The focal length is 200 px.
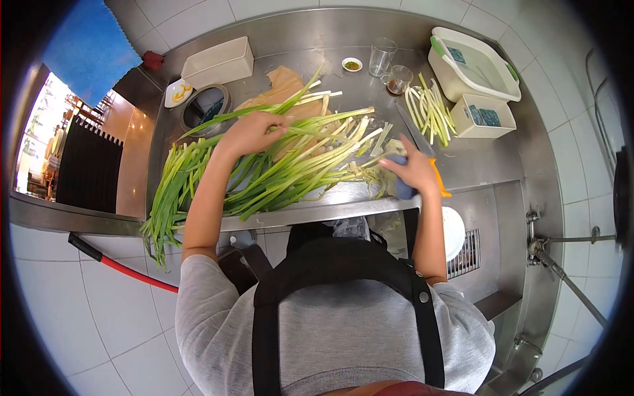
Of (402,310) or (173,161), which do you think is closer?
(402,310)

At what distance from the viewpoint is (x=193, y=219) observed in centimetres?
30.3

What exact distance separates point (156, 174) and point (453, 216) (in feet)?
3.931

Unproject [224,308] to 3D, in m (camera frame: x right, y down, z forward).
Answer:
(-0.122, 0.140, 0.208)

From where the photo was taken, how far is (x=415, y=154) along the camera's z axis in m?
0.373

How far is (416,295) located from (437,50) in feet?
2.309

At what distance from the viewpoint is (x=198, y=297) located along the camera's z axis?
8.15 inches

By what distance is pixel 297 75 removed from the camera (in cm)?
61.5

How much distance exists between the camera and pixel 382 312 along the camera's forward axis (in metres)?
0.197

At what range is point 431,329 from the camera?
17.3 centimetres

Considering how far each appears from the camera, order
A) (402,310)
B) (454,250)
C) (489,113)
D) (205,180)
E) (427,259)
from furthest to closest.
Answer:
(454,250)
(489,113)
(427,259)
(205,180)
(402,310)

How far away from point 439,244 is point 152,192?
87.0cm

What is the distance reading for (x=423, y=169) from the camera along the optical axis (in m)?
0.354

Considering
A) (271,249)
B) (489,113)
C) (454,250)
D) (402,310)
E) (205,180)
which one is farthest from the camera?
(271,249)

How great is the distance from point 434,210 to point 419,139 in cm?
33.2

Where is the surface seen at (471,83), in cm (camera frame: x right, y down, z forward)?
(47.1, -35.9, 42.9)

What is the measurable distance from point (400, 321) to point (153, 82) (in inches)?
41.84

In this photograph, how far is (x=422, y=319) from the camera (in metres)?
0.188

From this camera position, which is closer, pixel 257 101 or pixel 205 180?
pixel 205 180

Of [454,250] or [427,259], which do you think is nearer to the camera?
[427,259]

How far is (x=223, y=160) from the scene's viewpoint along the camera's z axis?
0.292m

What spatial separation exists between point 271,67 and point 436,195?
690 millimetres

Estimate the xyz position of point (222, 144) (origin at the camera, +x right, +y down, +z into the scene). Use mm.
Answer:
(-159, -88, 293)
